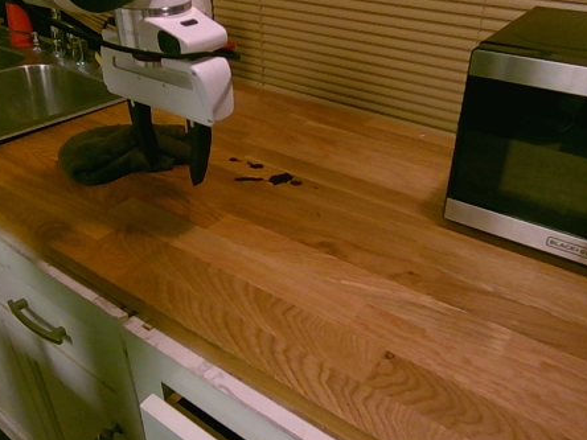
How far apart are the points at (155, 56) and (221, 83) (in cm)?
8.5
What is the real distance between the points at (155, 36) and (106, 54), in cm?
13.0
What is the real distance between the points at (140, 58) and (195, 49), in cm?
8.4
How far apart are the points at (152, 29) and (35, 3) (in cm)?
11.4
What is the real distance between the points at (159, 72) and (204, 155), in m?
0.113
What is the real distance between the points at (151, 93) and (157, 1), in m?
0.115
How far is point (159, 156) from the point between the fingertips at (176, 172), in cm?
4.2
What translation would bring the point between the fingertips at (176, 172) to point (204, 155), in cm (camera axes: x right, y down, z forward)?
4.4, -1.9, -4.5
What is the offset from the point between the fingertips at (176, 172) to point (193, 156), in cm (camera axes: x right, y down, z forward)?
3.3, -1.7, -5.7
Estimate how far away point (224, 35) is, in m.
0.576
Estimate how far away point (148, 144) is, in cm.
70.0
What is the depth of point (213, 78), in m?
0.568
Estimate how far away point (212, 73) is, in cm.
56.6
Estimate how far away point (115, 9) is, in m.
0.566
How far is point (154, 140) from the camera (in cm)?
70.5
